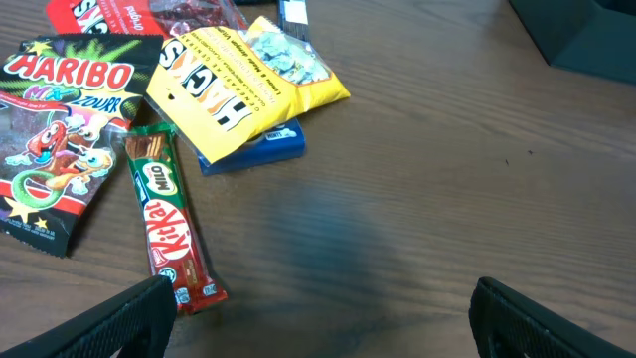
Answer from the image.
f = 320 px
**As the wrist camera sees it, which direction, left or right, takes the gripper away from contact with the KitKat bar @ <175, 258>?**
right

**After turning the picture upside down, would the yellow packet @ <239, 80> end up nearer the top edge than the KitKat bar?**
no

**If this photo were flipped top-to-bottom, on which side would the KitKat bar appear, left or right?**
left

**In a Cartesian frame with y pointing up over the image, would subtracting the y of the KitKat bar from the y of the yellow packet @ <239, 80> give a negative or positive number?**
positive

